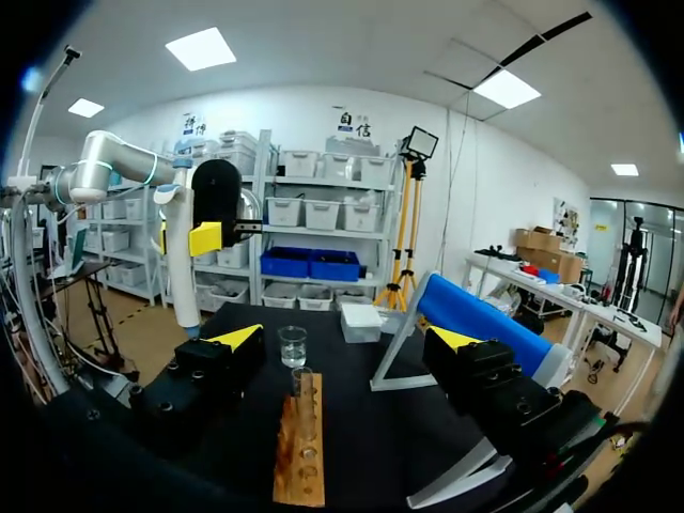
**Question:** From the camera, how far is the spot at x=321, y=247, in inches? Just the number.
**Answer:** 95.4

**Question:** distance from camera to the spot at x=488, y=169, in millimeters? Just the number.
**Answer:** 2470

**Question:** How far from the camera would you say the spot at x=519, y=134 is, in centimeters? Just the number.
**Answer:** 228.2

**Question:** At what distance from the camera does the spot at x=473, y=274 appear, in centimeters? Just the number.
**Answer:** 260.7

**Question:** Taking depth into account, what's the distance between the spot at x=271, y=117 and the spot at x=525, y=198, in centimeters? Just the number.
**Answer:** 367.8

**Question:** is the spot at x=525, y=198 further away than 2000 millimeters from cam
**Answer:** yes

